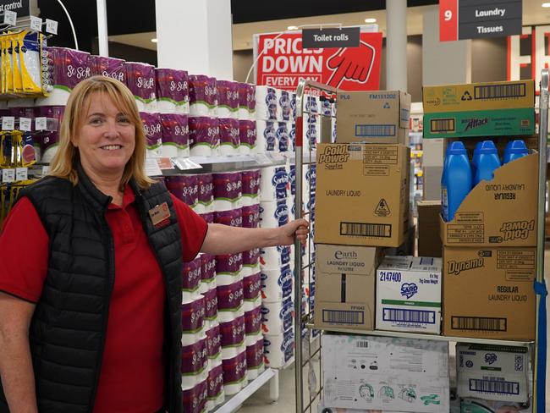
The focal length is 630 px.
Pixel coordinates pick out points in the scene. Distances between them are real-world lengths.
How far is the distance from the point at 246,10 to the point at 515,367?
993 cm

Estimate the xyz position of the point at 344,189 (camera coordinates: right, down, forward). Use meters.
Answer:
(0.25, -0.06, 2.25)

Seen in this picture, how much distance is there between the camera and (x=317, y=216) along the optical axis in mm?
2289

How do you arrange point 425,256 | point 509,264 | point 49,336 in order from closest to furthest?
point 49,336 < point 509,264 < point 425,256

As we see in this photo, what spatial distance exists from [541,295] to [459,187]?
0.44 m

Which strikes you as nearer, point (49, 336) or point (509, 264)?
point (49, 336)

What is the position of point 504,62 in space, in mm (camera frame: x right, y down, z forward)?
(4308, -2706, 11898)

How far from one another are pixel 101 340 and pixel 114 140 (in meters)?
0.57

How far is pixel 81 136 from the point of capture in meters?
1.85

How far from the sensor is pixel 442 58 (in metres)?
10.5

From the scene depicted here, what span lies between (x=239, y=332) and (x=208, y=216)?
785 mm

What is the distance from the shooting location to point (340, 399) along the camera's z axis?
92.7 inches

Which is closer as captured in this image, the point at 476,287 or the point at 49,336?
the point at 49,336

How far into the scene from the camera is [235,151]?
3457 millimetres

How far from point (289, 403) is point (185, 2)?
2.63 metres

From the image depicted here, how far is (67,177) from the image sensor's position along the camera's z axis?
1833 mm

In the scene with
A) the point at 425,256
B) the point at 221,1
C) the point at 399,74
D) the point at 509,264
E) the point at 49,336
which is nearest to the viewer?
the point at 49,336

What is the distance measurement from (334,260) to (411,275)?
28 centimetres

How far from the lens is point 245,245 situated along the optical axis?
239 cm

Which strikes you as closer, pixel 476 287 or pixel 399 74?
pixel 476 287

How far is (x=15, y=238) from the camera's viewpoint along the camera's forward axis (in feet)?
5.51

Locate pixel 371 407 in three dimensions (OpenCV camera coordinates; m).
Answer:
(0.35, 0.74, 2.33)

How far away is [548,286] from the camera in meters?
7.39
